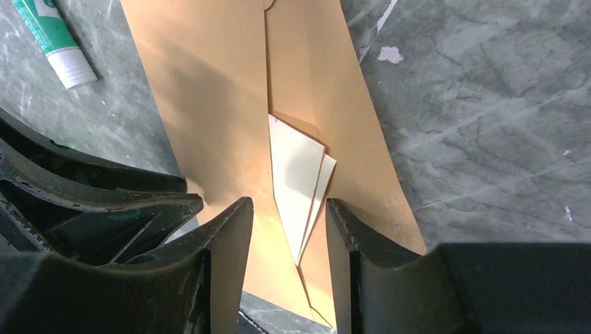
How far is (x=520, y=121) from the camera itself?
10.2cm

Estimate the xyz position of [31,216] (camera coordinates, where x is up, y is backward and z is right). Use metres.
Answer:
(-0.019, -0.115, -0.104)

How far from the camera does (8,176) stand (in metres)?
0.098

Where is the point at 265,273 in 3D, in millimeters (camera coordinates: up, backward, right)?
(-79, -220, -26)

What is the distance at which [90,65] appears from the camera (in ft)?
0.677

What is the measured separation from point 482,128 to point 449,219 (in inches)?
1.73

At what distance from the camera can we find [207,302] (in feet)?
0.254

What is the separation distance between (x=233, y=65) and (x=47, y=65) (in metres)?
0.191

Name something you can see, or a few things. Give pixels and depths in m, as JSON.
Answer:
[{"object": "letter", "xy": [295, 173], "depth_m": 0.159}]

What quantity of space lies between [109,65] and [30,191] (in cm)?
12.2

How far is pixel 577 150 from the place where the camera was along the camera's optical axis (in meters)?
0.098

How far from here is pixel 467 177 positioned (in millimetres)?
120

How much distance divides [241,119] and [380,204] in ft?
0.274

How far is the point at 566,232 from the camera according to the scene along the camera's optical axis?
0.366ft

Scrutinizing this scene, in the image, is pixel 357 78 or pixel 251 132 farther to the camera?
pixel 251 132

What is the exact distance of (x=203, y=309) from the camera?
7.4 cm

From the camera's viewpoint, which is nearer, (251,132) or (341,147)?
(341,147)

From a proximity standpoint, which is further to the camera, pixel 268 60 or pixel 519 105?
pixel 268 60
